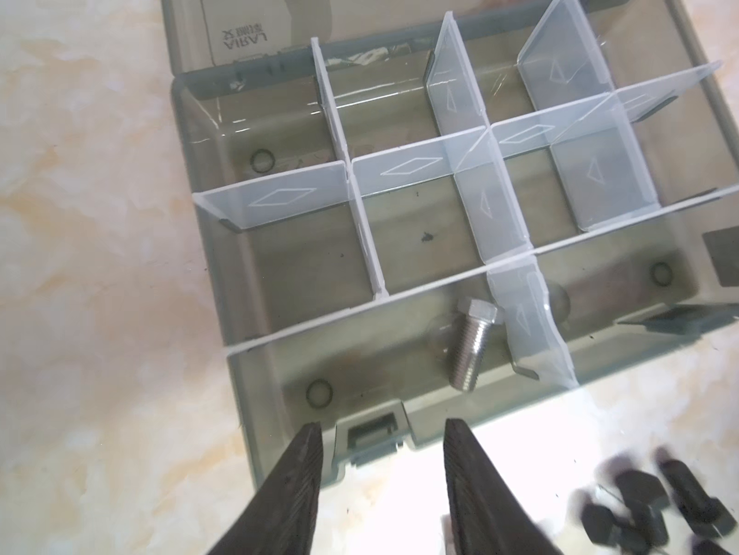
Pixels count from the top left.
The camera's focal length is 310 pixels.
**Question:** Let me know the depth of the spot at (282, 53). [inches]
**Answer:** 6.3 inches.

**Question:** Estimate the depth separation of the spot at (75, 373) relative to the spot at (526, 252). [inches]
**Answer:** 1.7 inches.

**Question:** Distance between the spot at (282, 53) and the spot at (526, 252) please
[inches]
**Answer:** 6.1 inches.

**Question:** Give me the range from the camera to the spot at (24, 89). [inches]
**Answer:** 7.9 inches.

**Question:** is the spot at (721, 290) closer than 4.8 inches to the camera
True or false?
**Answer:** False.

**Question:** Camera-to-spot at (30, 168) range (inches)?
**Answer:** 7.7 inches.

